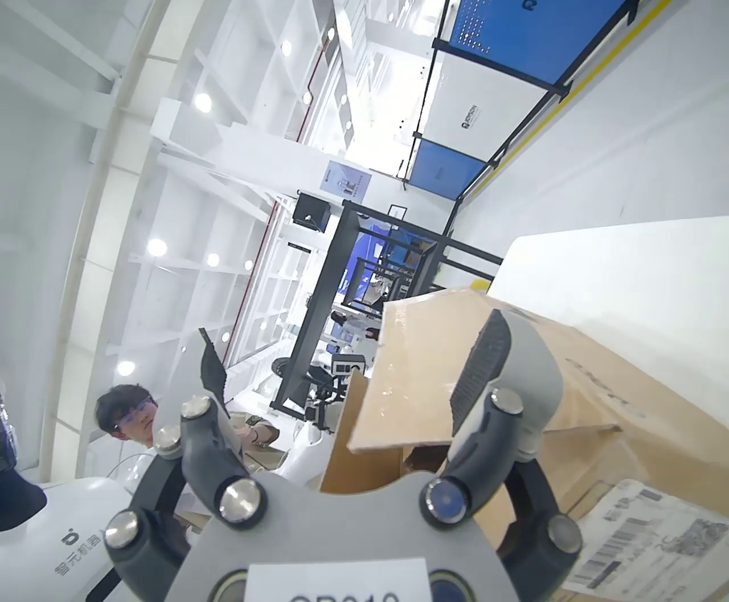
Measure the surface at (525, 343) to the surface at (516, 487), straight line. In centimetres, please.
4.1 cm
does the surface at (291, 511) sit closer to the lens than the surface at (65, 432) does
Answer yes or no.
yes
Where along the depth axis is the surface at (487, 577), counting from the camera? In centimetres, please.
4.8 cm
